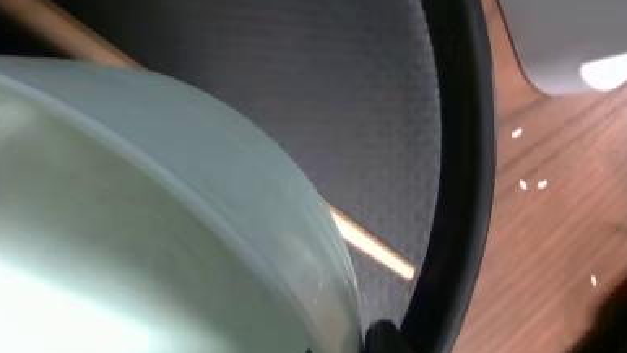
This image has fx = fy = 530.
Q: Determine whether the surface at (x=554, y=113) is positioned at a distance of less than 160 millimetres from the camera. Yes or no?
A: No
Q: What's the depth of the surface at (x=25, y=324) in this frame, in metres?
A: Around 0.122 metres.
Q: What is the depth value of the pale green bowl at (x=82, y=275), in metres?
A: I'd estimate 0.121 metres.
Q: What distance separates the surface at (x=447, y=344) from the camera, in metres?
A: Roughly 0.216 metres from the viewpoint.
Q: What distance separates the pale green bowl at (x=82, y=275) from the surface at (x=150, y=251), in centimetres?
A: approx 1.7 centimetres
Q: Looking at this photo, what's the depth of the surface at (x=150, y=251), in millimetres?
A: 118 millimetres, roughly.
